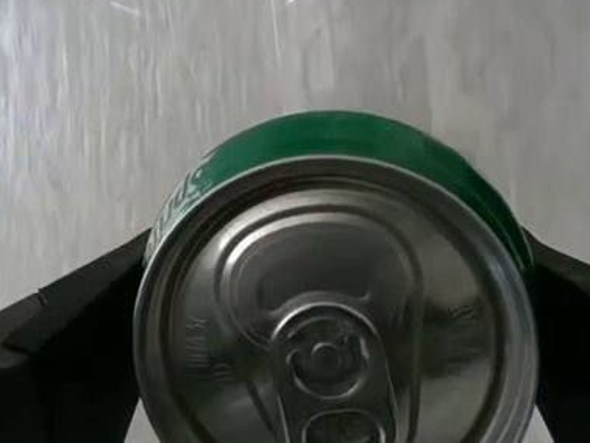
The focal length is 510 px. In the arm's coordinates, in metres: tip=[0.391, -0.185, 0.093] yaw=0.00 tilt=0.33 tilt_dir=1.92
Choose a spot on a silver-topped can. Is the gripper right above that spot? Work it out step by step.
Silver-topped can: at (336, 325)
Going straight down, the gripper lands at: (336, 255)
Error right in the picture ≈ 0.001 m
Error up in the picture ≈ -0.002 m
Picture right, in the arm's axes = (cos(yaw), sin(yaw)) = (cos(0.00), sin(0.00)) = (1.000, 0.000)
Picture up, in the arm's axes = (-sin(yaw), cos(yaw)) = (0.000, 1.000)
Move = error right × picture right + error up × picture up = 0.001 × (1.000, 0.000) + (-0.002) × (0.000, 1.000) = (0.001, -0.002) m
New position = tip + move = (0.391, -0.185) + (0.001, -0.002) = (0.392, -0.187) m
Distance to move = √(0.001² + (-0.002)²) = 0.002 m
Lined up (within 0.02 m)? 0.002 < 0.02, so yes
